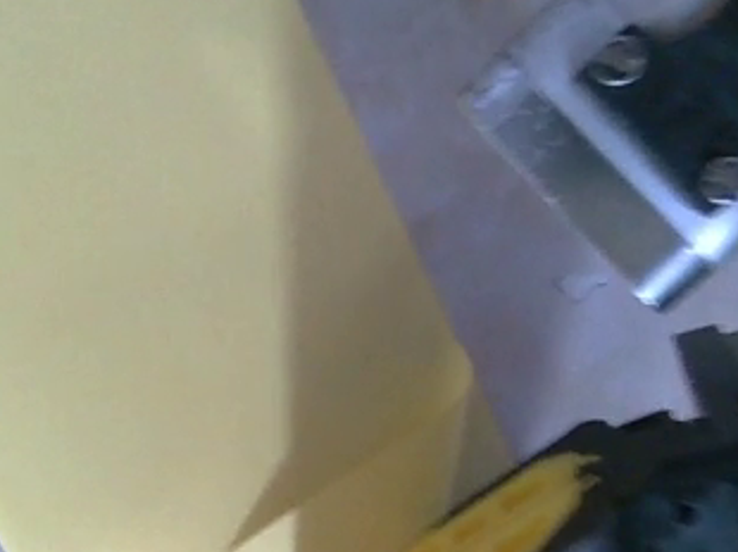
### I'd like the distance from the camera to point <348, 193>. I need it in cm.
Close to 18.9 cm.

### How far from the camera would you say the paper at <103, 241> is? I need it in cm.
I'd say 16.0 cm.

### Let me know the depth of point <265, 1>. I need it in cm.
It's roughly 18.6 cm from the lens.

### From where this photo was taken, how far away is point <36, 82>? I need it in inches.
Point <36, 82> sits about 6.2 in away.

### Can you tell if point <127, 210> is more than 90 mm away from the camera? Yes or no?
yes

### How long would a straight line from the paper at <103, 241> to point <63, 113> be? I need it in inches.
They're about 0.9 in apart.

